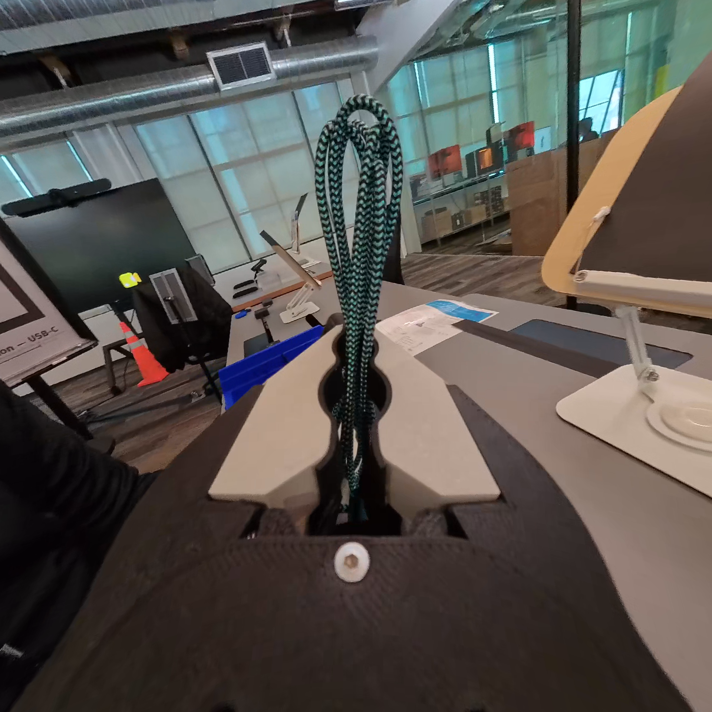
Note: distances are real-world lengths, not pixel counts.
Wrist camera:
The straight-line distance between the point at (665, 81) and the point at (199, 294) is 588 centimeters.
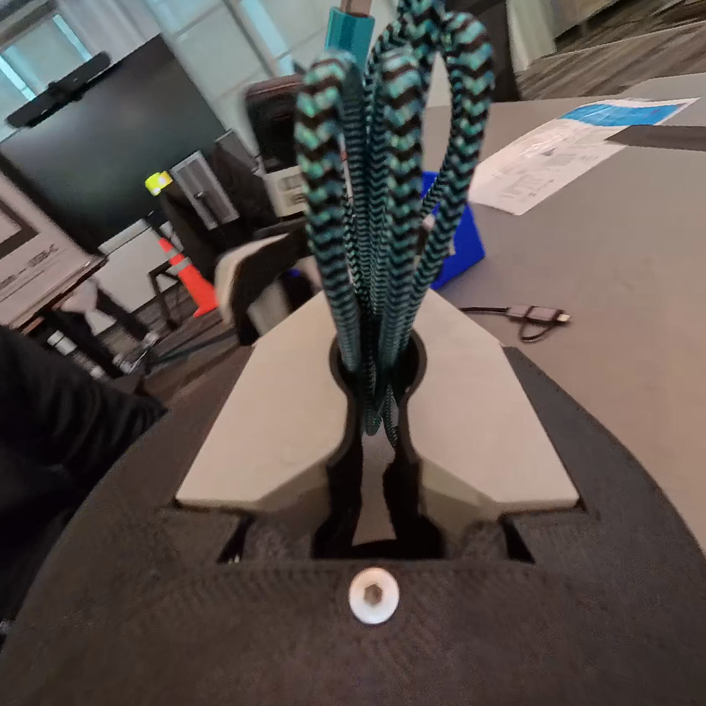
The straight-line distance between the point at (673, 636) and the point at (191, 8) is 553 centimeters.
